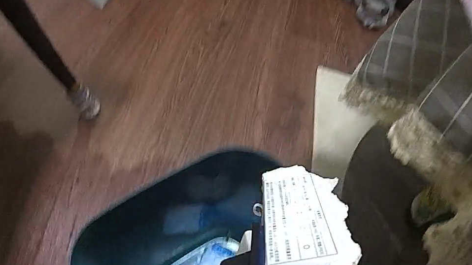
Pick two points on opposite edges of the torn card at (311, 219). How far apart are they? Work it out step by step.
Real size: about 3.1 cm
Edge pixels: (264, 228), (347, 213)
Apparent size = sqrt((347 - 264)^2 + (228 - 213)^2) = 84 px
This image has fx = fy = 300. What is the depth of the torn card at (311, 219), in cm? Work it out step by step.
Depth = focal length * real size / apparent size = 300 * 3.1 / 84 = 11.1 cm
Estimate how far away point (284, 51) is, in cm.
78.3
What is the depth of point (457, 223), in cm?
17.2
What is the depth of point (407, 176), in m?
0.49
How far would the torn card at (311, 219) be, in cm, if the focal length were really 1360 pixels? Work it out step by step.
Depth = focal length * real size / apparent size = 1360 * 3.1 / 84 = 50.2 cm
